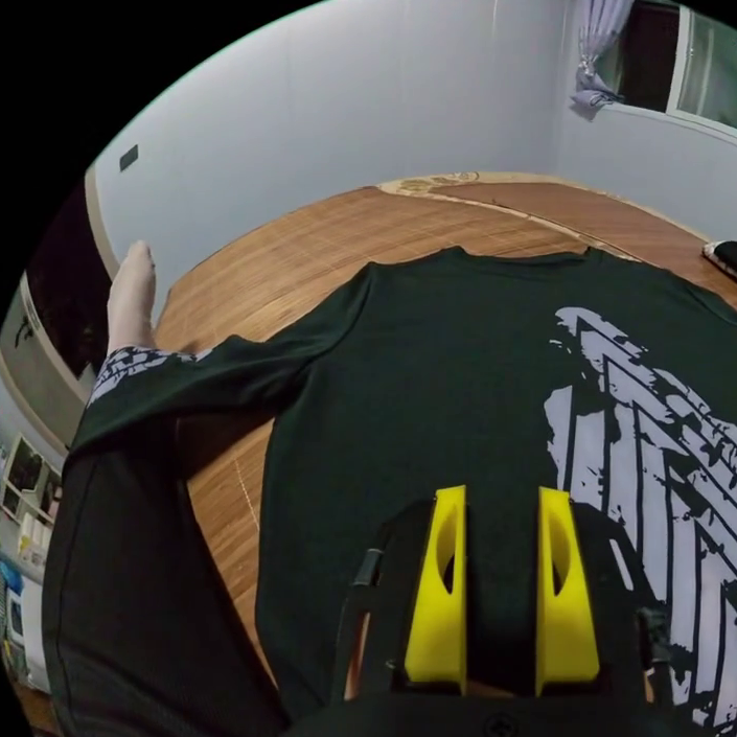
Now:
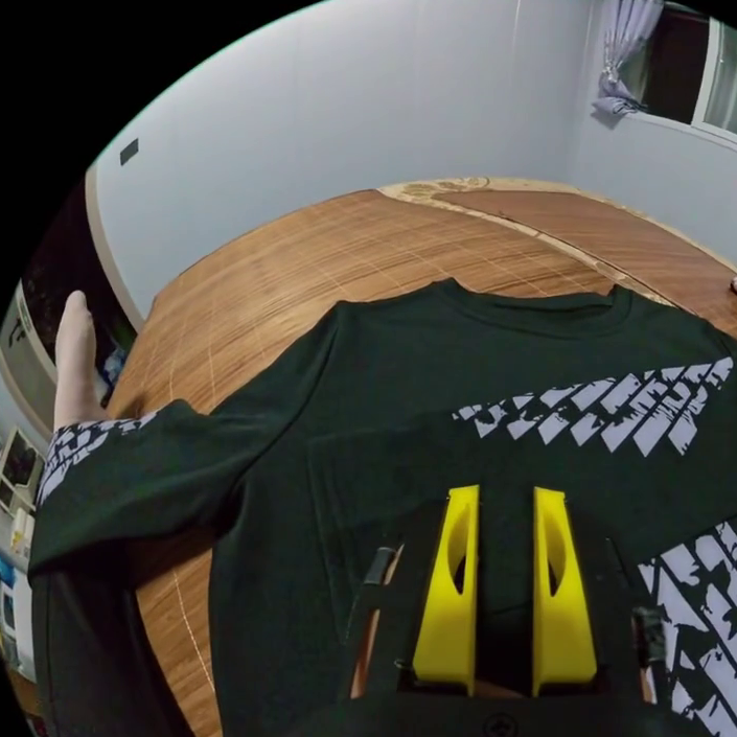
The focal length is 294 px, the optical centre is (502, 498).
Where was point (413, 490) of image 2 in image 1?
[445, 364]
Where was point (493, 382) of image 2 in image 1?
[499, 306]
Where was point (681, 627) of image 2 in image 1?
[662, 454]
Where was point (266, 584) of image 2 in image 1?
[323, 432]
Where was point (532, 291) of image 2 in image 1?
[526, 254]
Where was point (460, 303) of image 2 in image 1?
[466, 261]
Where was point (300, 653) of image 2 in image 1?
[350, 474]
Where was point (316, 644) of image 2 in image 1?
[366, 465]
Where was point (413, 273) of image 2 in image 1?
[426, 245]
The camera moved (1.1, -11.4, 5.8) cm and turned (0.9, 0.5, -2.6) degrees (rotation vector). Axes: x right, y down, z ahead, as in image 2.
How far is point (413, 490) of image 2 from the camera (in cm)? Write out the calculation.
Match in image 1: (445, 364)
Lens distortion: too large to triangulate
Depth: about 19.2 cm
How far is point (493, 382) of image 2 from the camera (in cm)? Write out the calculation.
Match in image 1: (499, 306)
Lens distortion: too large to triangulate
Depth: about 23.9 cm
